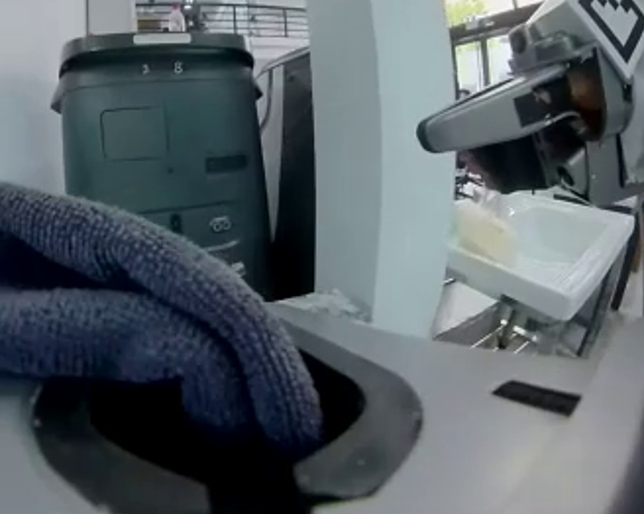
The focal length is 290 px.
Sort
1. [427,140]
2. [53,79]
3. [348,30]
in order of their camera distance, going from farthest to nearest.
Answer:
[53,79] > [348,30] > [427,140]

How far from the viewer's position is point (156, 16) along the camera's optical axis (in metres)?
3.22

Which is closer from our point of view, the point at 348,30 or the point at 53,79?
the point at 348,30

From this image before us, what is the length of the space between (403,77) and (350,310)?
1.328 ft

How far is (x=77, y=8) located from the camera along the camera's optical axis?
71.5cm

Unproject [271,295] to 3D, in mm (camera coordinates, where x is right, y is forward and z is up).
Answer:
(-152, 961, -123)

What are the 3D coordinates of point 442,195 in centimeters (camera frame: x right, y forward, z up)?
(24.9, 61.8, 11.4)

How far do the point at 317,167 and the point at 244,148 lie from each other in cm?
19.3

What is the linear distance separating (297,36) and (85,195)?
5116 millimetres

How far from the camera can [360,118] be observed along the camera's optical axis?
1.720 feet

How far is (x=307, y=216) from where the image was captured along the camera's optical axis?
960 mm

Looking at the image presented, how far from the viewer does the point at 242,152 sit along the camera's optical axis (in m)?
0.70

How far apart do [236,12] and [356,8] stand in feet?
16.66

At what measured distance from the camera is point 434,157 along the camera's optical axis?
0.57 metres

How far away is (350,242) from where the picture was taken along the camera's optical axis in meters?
0.66

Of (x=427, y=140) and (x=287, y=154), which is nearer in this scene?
(x=427, y=140)

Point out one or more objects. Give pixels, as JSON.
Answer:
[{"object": "cloth", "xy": [89, 289]}]

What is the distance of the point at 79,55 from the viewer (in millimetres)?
366
